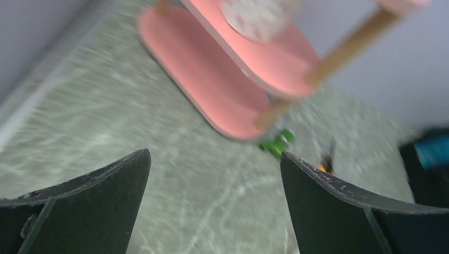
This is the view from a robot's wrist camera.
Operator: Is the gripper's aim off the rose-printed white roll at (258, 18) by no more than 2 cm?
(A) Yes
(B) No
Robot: B
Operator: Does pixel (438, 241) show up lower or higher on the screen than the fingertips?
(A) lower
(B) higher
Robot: A
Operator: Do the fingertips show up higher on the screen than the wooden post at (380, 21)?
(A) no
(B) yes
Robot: A
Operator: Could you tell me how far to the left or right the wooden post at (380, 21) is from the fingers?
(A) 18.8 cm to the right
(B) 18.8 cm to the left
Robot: A
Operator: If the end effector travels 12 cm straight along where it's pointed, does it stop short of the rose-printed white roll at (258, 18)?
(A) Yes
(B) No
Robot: A
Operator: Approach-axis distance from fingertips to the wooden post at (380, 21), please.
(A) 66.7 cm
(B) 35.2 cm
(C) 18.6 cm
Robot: C
